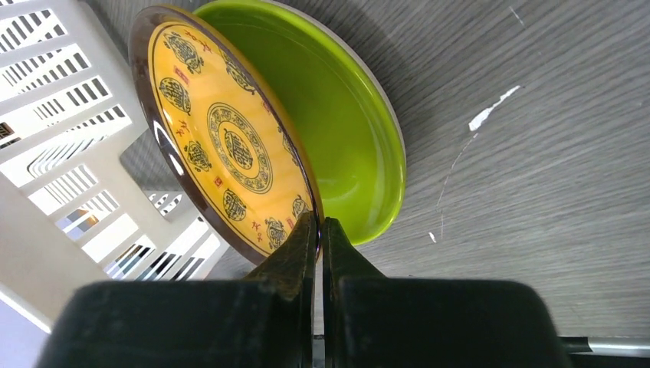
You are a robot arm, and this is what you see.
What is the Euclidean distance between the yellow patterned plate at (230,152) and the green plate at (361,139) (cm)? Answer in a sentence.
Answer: In the real scene, the yellow patterned plate at (230,152) and the green plate at (361,139) are separated by 8.3 centimetres, point to point.
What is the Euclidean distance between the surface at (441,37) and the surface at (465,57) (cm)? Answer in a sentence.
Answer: In the real scene, the surface at (441,37) and the surface at (465,57) are separated by 1.2 centimetres, point to point.
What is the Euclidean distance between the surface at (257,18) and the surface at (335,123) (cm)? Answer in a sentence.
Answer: In the real scene, the surface at (257,18) and the surface at (335,123) are separated by 5.9 centimetres, point to point.
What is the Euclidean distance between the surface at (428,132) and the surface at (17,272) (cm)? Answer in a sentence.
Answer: In the real scene, the surface at (428,132) and the surface at (17,272) are separated by 22.0 centimetres, point to point.
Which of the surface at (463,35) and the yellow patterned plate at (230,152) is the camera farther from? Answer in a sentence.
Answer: Of the surface at (463,35) and the yellow patterned plate at (230,152), the more distant from the viewpoint is the yellow patterned plate at (230,152).
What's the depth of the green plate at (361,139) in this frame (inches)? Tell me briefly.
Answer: The green plate at (361,139) sits 6.4 inches from the camera.
